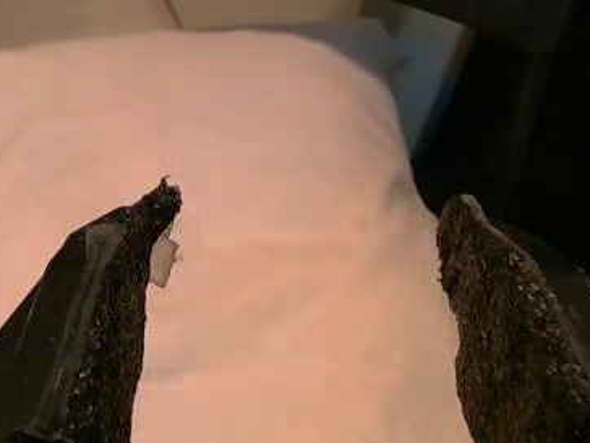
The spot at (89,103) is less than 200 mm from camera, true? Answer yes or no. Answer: no
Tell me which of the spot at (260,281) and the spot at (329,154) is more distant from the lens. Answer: the spot at (329,154)
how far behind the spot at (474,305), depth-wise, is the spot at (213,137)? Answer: approx. 259 mm
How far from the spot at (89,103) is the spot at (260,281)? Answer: approx. 157 mm
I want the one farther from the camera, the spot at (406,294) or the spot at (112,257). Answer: the spot at (406,294)
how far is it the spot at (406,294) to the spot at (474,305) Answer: approx. 222 mm
